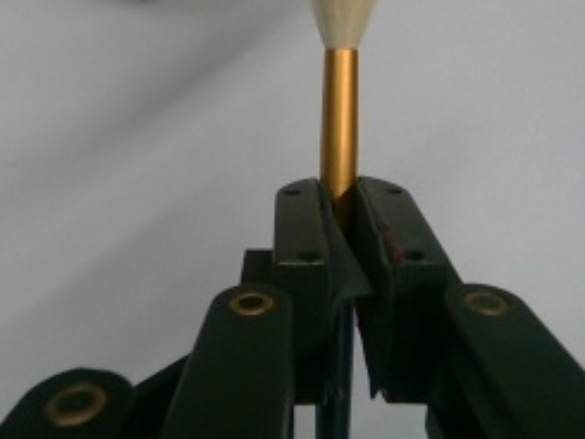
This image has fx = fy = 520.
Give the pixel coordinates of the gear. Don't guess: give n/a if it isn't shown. n/a
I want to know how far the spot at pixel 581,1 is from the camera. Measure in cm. 19.5 cm
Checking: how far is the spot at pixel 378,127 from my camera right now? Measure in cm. 18.0 cm
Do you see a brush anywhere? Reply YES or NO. YES
